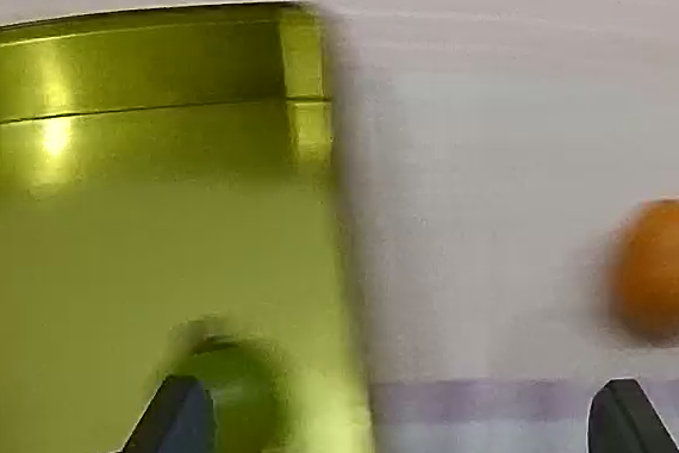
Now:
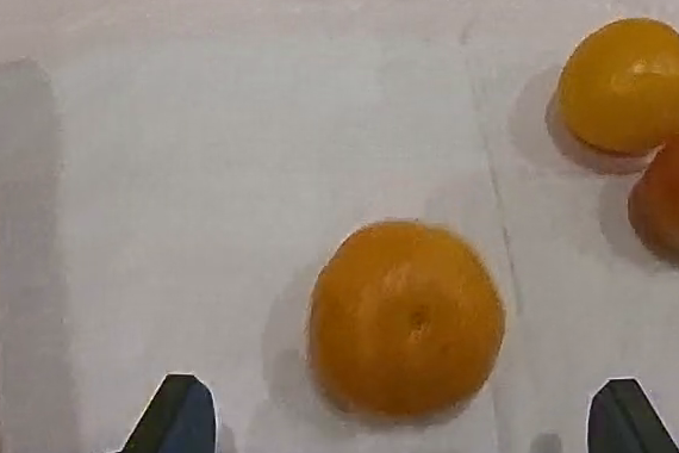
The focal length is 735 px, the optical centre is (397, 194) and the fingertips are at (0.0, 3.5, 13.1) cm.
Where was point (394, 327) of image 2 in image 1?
out of view
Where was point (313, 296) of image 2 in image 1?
[608, 245]
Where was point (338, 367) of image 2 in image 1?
[630, 296]
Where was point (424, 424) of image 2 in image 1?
[673, 348]
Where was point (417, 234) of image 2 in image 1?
out of view
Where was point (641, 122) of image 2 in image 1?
out of view
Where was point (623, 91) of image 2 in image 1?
out of view
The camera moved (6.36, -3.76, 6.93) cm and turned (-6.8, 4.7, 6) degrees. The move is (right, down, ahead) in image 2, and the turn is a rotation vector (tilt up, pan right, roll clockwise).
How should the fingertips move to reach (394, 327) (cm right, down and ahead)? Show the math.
In image 1: out of view, so can't triangulate
Depth by eye ~ 13.4 cm
Right of the camera = (x - centre x) * depth / focal length = (394 - 397) * 13.4 / 735 = -0.1 cm
Down from the camera = (y - centre y) * depth / focal length = (327 - 194) * 13.4 / 735 = 2.4 cm
Offset = (right, down, depth) - fingertips = (-0.1, 2.4, 13.4) - (0.0, 3.5, 13.1) = (-0.1, -1.1, 0.3) cm
Would closing now pinch that exact spot? maybe
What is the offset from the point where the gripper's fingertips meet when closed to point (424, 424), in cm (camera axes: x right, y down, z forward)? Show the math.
In image 1: (673, 348)
Lens distortion: significant, but it mostly cancels in the depth
With the camera's turn undone = (673, 348) rotated by (6.8, -4.7, -6) degrees = (612, 231)
Disparity in y = 231 - 424 = -193 px
Pixels from centre = 231 - 194 = 37 px
Depth = (focal length * move down - pixels from centre * move ahead) / disparity = (735 * (-3.76) - 37 * 6.93) / (-193) = (-2763.6 - 256.41) / (-193) = -3020.01 / (-193) = 15.6 cm
Right of the camera ~ 0.6 cm
Down from the camera ~ 5.1 cm
Offset = (right, down, depth) - fingertips = (0.6, 5.1, 15.6) - (0.0, 3.5, 13.1) = (0.6, 1.6, 2.5) cm
Would closing now pinch that exact spot? no
